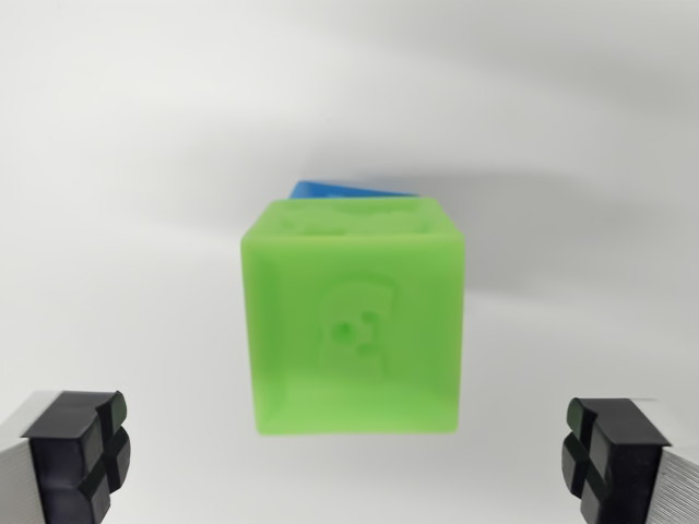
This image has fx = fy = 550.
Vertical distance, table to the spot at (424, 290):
4.0 inches
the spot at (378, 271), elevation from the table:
4.0 inches
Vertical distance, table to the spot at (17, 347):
0.0 inches
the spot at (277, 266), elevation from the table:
4.0 inches
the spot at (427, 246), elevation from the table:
4.0 inches
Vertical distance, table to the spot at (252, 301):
4.0 inches
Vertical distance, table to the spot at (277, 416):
4.0 inches
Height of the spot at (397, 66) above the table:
0.0 inches
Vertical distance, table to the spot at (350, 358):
4.0 inches
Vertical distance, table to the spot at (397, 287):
4.0 inches
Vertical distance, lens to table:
9.1 inches
